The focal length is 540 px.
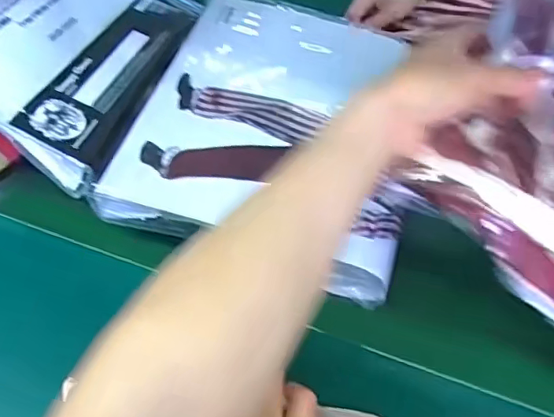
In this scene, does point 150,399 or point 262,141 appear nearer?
point 150,399

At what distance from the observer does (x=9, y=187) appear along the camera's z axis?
60.2 centimetres

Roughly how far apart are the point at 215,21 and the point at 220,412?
1.548 ft

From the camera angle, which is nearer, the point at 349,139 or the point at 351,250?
the point at 349,139

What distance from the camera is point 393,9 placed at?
0.75m

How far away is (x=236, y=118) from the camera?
54.4cm

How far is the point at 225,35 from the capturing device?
0.60 meters

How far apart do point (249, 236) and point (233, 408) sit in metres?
0.09

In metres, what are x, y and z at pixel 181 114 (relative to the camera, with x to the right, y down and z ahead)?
(-0.096, -0.094, 0.542)

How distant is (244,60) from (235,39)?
33mm

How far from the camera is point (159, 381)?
230 mm

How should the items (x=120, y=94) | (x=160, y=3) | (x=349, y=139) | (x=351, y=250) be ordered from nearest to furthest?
(x=349, y=139) → (x=351, y=250) → (x=120, y=94) → (x=160, y=3)

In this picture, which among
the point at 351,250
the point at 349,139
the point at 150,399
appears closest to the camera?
the point at 150,399

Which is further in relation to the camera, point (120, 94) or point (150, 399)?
point (120, 94)

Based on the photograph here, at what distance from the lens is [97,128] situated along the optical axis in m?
0.54

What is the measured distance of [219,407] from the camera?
0.811 feet

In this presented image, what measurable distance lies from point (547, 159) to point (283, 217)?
18.6 cm

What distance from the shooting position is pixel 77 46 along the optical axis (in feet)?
1.95

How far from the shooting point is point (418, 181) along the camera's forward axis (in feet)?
1.19

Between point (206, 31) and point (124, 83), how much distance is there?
4.20 inches

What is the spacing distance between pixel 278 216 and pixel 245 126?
0.26 m

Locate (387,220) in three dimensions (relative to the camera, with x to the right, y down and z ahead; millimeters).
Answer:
(101, 11, 492)

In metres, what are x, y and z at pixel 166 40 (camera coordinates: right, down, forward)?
(-0.130, -0.198, 0.639)
